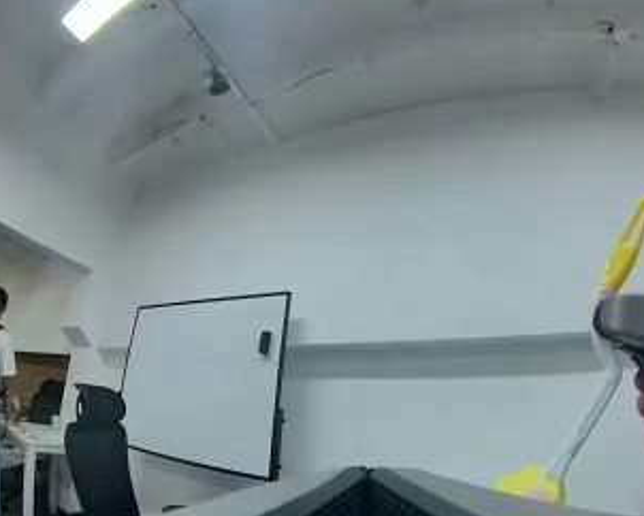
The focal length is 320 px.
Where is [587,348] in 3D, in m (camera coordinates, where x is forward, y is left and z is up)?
(1.221, -1.303, -0.413)

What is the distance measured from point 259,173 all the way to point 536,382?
2388 millimetres

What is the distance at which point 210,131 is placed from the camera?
2661 millimetres

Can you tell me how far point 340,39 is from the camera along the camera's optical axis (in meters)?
2.02

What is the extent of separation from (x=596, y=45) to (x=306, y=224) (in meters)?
2.25

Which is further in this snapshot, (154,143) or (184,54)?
(154,143)

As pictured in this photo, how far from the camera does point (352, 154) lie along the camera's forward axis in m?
2.26

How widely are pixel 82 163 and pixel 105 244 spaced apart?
806mm

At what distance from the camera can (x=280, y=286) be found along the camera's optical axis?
1961 millimetres

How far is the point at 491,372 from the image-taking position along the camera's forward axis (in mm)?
1377

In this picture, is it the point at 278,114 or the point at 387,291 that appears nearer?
the point at 387,291

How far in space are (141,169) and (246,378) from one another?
2593 millimetres

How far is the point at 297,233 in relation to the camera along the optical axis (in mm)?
2105

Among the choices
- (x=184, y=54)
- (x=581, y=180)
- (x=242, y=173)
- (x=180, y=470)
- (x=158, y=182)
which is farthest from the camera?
(x=158, y=182)

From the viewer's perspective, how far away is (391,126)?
2243 millimetres

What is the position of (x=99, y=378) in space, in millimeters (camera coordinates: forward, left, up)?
(2488, 2010, -990)

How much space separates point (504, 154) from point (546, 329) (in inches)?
43.62

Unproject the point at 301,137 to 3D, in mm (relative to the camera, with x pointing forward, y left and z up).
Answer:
(2595, 174, 976)

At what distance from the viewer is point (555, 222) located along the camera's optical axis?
1435mm

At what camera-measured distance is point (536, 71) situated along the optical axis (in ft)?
5.81

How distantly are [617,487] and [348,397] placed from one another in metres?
1.43

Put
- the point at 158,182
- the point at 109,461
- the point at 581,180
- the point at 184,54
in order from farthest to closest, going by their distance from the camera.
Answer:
the point at 158,182 > the point at 184,54 > the point at 581,180 > the point at 109,461

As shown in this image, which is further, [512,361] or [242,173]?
[242,173]
